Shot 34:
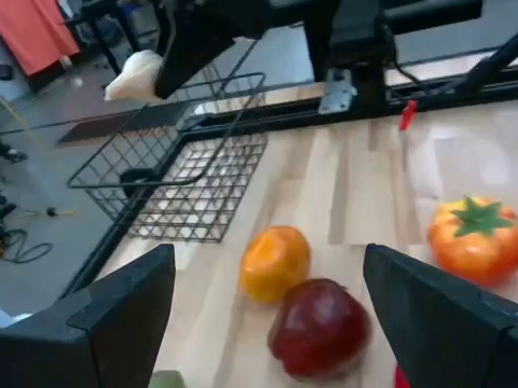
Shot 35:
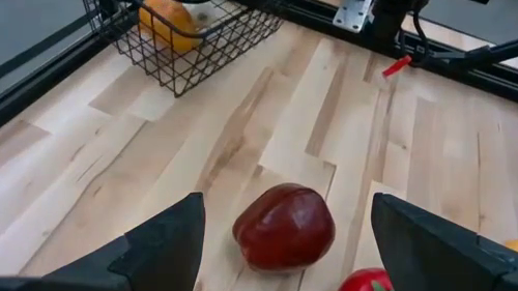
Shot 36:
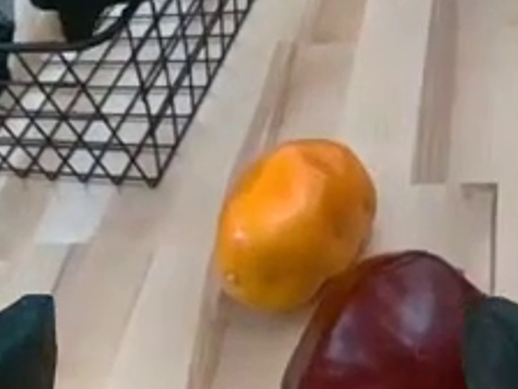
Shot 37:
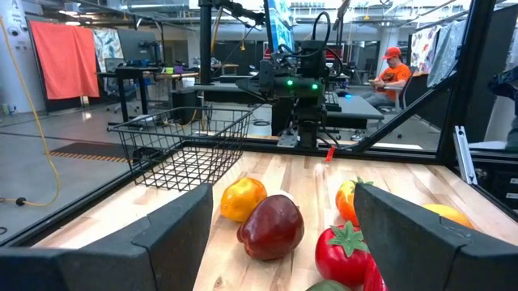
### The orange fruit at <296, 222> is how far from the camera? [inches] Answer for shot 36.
Approximately 12.9 in.

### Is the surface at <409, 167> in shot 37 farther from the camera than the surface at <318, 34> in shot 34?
No.

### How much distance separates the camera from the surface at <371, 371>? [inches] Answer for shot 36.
Approximately 10.3 in.

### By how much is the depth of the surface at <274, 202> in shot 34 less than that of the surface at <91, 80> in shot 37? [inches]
195.4 in.

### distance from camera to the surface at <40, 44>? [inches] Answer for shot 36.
Approximately 16.5 in.

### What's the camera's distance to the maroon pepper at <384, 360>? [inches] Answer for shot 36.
Approximately 10.3 in.

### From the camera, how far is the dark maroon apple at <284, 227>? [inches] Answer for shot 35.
Approximately 10.6 in.

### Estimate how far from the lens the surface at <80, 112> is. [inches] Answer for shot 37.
Approximately 205.3 in.

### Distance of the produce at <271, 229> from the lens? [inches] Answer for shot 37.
Approximately 12.6 in.

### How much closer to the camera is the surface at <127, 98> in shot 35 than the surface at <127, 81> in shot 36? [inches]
4.3 in.

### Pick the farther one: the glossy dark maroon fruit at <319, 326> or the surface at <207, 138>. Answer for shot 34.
The surface at <207, 138>.

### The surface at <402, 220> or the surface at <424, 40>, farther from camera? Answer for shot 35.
The surface at <424, 40>.

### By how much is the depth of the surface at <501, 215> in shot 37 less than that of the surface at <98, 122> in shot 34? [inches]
123.0 in.

